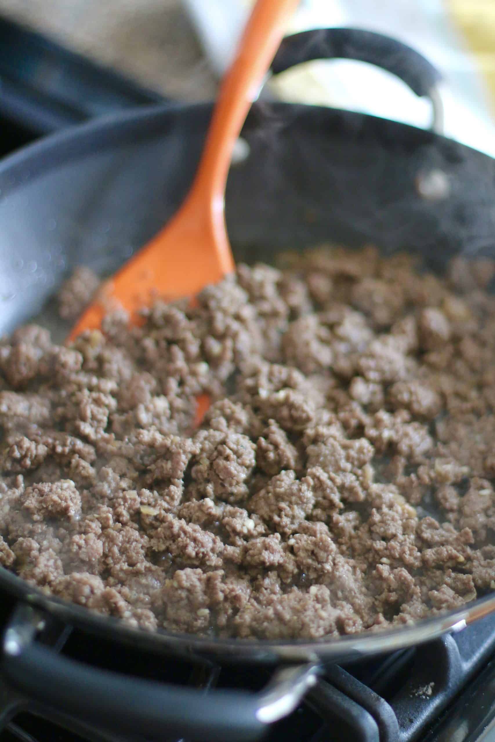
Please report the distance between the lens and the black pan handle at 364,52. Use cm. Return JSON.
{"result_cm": 60.1}

